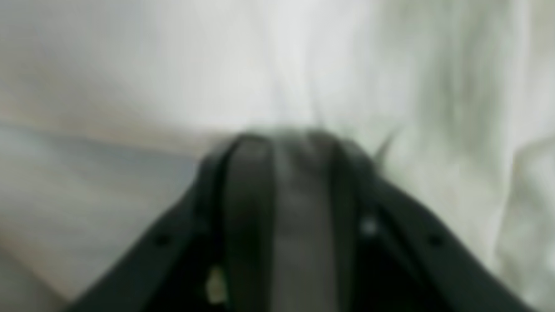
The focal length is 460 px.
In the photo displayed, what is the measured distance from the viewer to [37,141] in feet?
0.409

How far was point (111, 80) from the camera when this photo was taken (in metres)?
0.126

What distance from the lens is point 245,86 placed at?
0.403ft

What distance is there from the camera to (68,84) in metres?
0.126

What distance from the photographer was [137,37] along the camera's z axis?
127 millimetres

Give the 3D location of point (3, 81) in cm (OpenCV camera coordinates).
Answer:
(-7.3, -1.9, 12.8)

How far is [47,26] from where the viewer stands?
0.421 ft

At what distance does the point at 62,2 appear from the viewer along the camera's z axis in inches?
5.07

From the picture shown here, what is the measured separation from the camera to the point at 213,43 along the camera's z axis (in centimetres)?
12.5

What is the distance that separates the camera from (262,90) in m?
0.122
